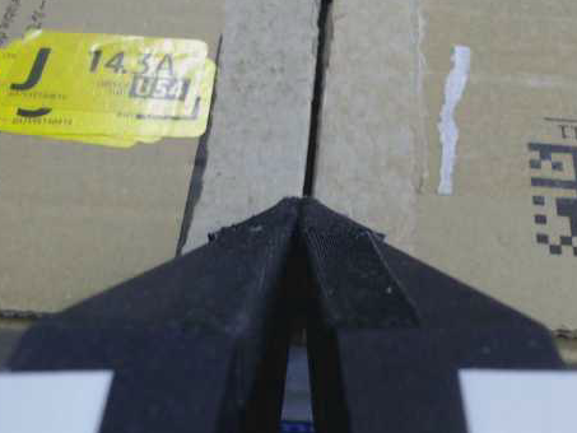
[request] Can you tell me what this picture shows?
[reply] A dark two-fingered gripper is in front of brown packaging with a yellow label on the left and a black printed code on the right.
[request] depth of the yellow sticker at pixel (92, 83)
[reply] Roughly 7.8 inches from the viewpoint.
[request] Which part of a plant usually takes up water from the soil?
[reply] The roots
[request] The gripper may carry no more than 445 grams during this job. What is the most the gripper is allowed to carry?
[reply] It may carry at most 445 grams.
[request] depth check: the spot at (440, 377) vs the spot at (112, 68), which is farther
[reply] I think the spot at (112, 68).
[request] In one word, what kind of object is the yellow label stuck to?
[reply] Box
[request] Tell me how far into the scene the spot at (571, 21) sits, measured from the camera.
[reply] About 8.3 inches from the camera.
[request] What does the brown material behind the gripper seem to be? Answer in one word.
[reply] Cardboard
